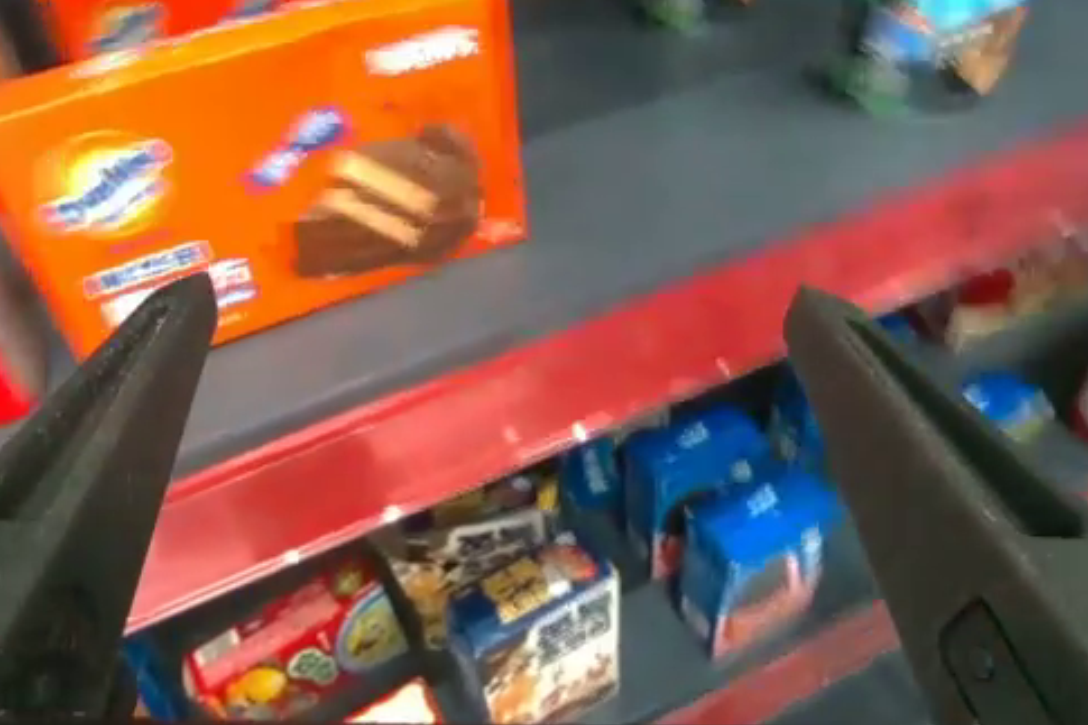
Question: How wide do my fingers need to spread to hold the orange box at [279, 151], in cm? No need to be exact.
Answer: 9

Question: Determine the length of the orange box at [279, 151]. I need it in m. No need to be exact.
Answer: 0.16

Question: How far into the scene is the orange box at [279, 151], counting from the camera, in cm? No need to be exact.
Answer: 23

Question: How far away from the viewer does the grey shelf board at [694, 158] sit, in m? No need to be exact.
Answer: 0.34

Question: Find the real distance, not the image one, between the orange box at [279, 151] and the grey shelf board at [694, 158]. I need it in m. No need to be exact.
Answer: 0.20

